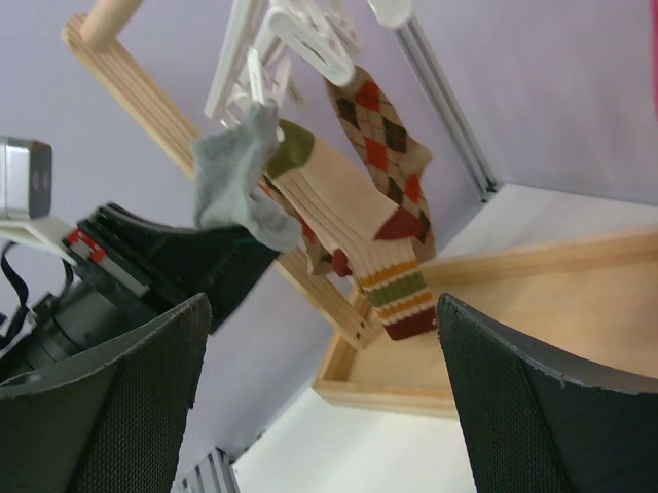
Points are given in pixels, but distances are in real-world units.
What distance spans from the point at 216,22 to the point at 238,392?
59.3 cm

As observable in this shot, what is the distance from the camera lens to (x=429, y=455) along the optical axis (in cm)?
48.4

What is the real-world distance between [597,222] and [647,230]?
0.12 m

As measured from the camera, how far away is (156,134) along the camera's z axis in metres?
0.46

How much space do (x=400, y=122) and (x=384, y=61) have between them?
0.28 m

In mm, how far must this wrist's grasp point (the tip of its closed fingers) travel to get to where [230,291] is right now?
130

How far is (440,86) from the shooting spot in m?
0.70

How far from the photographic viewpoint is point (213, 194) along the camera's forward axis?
264mm

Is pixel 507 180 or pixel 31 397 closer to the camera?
pixel 31 397

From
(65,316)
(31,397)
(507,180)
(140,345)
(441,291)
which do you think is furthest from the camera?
(507,180)

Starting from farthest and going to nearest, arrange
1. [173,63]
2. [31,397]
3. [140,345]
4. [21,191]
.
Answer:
[173,63] → [21,191] → [140,345] → [31,397]

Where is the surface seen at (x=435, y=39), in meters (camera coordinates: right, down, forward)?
(0.177, -0.341, 0.653)

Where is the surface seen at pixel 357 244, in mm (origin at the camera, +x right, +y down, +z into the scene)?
(33, -3, 440)

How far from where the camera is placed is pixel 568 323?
1.620 ft

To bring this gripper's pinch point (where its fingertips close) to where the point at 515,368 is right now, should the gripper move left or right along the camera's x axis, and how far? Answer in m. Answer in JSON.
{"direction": "right", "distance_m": 0.043}

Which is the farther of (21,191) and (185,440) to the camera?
(185,440)

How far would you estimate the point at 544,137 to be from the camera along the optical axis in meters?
0.62

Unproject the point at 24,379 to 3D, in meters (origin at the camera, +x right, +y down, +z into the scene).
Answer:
(-0.059, 0.026, 0.077)

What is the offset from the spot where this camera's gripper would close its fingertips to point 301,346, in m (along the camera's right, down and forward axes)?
(-0.045, 0.164, 0.598)

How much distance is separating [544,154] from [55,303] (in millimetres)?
688

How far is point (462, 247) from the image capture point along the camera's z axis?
2.328ft

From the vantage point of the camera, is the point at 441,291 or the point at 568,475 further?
the point at 441,291

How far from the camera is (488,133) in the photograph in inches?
28.23

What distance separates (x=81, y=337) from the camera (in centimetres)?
22.2

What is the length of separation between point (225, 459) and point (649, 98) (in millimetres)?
810

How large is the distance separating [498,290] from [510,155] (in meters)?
0.27

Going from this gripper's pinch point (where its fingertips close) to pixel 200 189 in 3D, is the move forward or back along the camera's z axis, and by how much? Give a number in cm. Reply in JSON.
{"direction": "forward", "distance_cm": 11.7}
